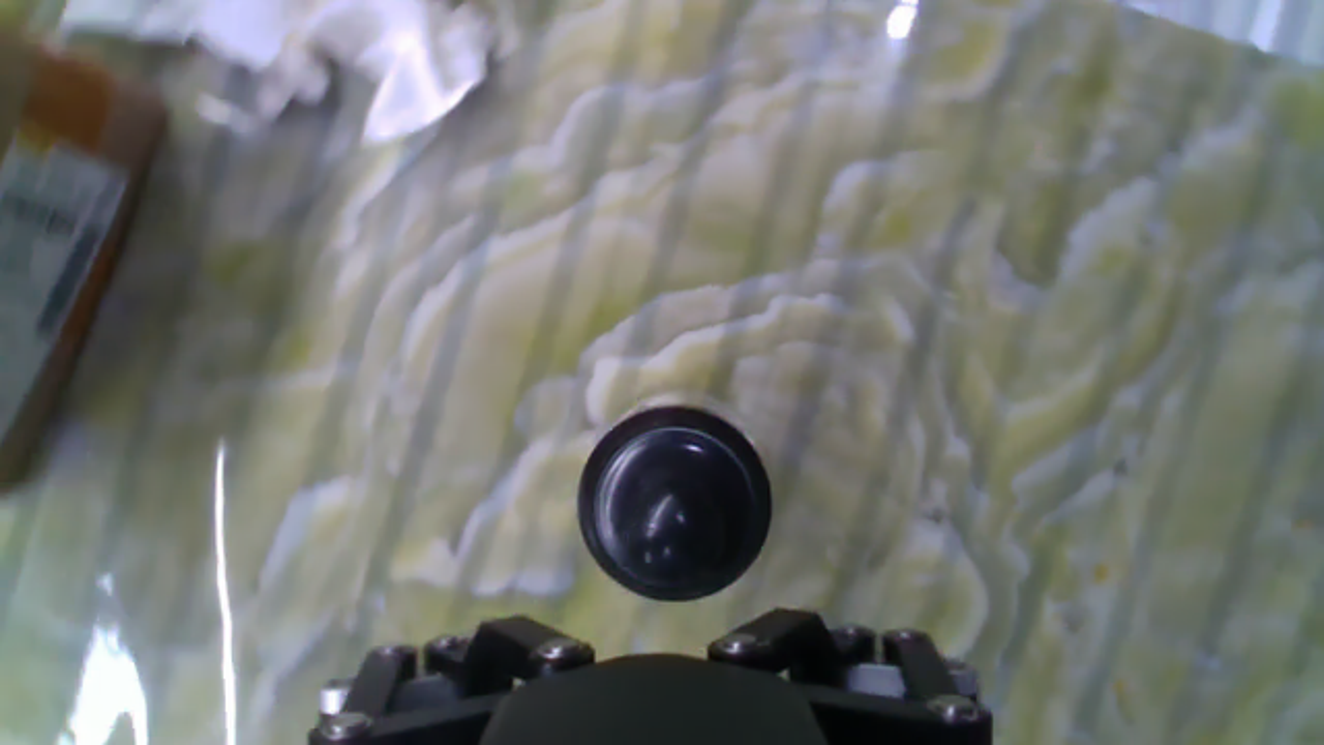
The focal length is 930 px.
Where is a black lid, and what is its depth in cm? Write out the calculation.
Position in the image: (673, 485)
Edges: (675, 408), (675, 599)
Span in pixels = 599 - 408 = 191 px
Physical span ~ 6.2 cm
Depth = focal length * physical span / span in pixels = 930 * 6.2 / 191 = 30.2 cm
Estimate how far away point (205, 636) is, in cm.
42.2
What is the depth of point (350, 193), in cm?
41.4
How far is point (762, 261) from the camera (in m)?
0.411
